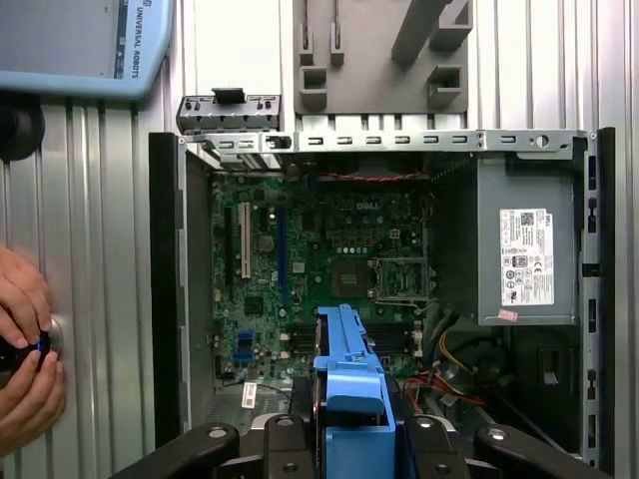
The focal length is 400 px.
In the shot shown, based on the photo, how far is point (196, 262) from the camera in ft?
1.193

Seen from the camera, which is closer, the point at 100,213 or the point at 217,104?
the point at 217,104

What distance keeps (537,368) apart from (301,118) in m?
0.359

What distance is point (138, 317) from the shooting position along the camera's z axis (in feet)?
1.570

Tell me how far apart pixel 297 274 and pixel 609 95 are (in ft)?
1.425

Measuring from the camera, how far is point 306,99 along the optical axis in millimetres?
442

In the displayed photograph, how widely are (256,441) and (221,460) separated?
0.038 feet

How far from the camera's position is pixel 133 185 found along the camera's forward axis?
1.557 ft

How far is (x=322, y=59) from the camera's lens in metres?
0.462

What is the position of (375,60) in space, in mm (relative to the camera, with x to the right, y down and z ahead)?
(67, -218, 464)

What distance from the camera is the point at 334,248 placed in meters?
0.455

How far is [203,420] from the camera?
15.48 inches

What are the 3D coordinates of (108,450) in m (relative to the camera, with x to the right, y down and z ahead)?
(-0.261, 0.254, 0.482)

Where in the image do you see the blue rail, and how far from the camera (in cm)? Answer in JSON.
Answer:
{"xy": [349, 383], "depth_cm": 12.2}

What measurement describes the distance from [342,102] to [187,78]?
190mm

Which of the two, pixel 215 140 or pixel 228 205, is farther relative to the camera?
pixel 228 205

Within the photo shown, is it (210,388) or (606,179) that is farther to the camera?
(210,388)

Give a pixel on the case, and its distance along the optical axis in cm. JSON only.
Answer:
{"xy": [165, 300], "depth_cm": 30.2}

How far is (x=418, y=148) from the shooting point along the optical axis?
29.9 centimetres
